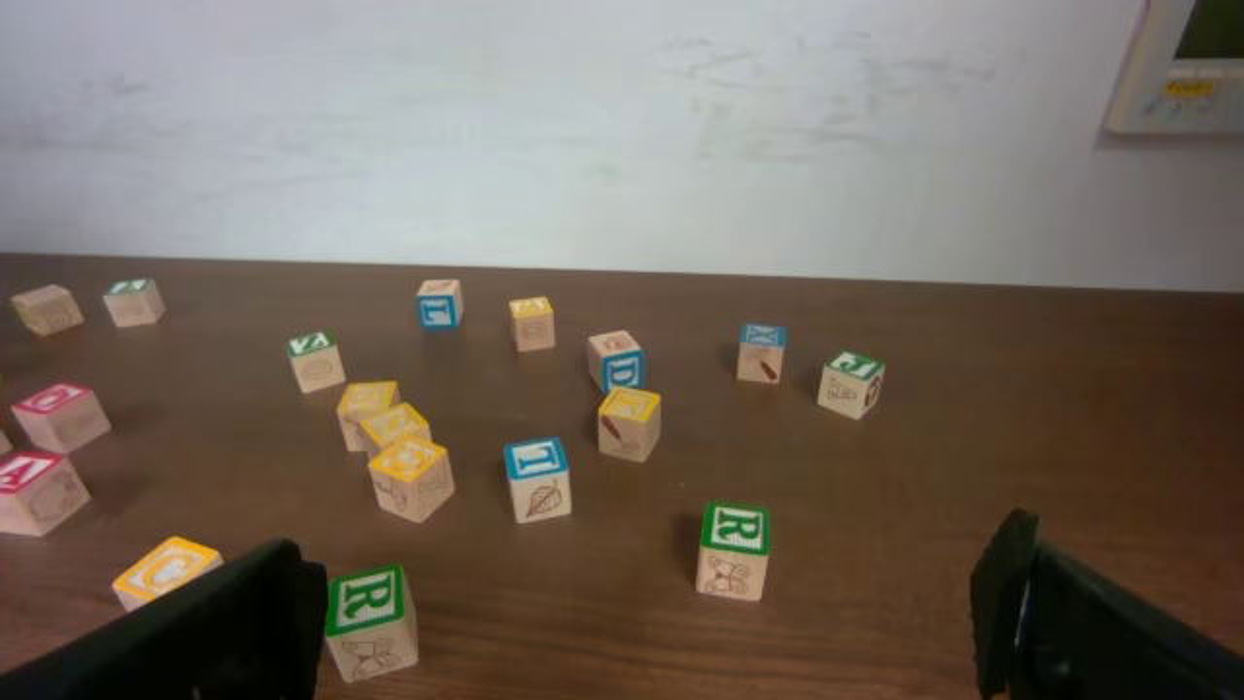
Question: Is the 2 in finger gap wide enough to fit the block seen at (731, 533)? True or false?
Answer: true

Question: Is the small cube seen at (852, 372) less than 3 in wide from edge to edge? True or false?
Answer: true

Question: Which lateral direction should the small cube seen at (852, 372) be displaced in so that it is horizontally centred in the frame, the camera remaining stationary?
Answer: left

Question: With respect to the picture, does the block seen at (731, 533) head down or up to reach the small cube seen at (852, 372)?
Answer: up

